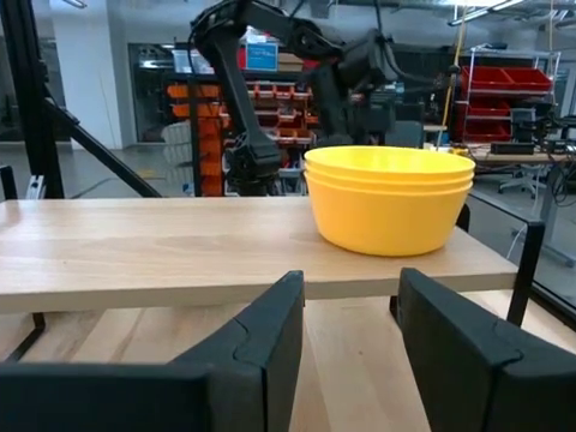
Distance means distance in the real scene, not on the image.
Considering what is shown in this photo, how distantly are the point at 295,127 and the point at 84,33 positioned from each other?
11.902 feet

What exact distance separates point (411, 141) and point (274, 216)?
2.234m

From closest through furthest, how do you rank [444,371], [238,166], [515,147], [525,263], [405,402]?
[444,371] < [525,263] < [405,402] < [238,166] < [515,147]

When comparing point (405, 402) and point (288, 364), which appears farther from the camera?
point (405, 402)

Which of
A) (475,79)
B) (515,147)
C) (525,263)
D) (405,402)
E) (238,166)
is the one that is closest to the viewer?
(525,263)

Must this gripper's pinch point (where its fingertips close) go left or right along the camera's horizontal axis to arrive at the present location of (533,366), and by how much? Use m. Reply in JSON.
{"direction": "right", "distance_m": 0.019}

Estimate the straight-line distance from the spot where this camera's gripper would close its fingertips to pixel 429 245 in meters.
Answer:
0.166

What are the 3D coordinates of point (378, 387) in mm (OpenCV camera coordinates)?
(78, 146, 324)

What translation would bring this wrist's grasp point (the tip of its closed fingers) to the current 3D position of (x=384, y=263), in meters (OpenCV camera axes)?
(0.046, 0.012, 0.140)

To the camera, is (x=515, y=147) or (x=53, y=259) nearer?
(x=53, y=259)

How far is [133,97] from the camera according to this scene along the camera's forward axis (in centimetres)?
484.8

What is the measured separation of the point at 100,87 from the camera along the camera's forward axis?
4777 mm

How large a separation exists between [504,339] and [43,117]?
2.614 ft

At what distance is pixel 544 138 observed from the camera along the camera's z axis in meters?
2.671

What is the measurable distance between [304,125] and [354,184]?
2273mm

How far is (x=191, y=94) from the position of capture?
105.97 inches

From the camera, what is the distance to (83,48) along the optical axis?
4.676 m

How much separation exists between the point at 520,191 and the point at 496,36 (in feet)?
7.156

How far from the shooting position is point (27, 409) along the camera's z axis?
0.119 ft

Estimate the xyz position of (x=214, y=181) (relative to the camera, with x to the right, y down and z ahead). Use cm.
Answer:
(-49.4, -23.1, 264.9)

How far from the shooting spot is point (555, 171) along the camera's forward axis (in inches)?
97.22

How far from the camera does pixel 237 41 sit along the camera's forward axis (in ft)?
2.431

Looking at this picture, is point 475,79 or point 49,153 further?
point 475,79

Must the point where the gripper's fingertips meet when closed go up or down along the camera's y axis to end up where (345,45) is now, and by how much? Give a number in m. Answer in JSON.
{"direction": "up", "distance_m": 0.271}

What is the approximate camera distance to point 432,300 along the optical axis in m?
0.081

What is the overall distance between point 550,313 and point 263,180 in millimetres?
512

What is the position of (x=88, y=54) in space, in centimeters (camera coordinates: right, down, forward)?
(-235.9, -191.3, 469.2)
